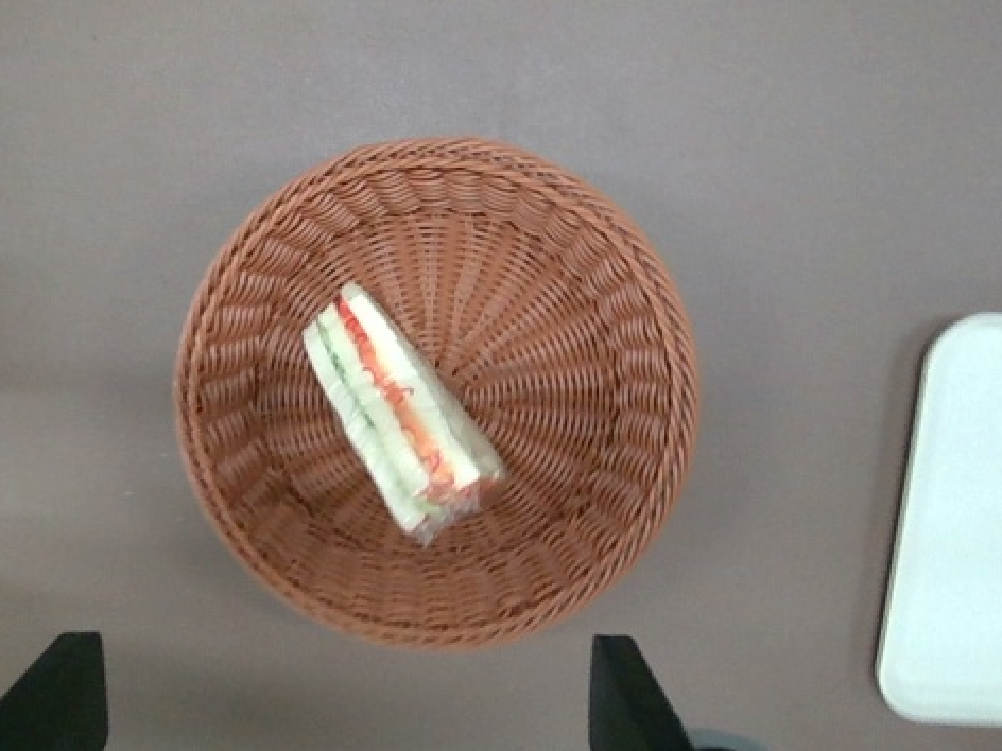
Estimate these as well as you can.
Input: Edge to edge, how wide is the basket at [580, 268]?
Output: Roughly 29.2 cm.
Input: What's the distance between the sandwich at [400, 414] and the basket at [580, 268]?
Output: Roughly 14.8 cm.
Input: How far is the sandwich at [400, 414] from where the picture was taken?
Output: Roughly 41.7 cm.
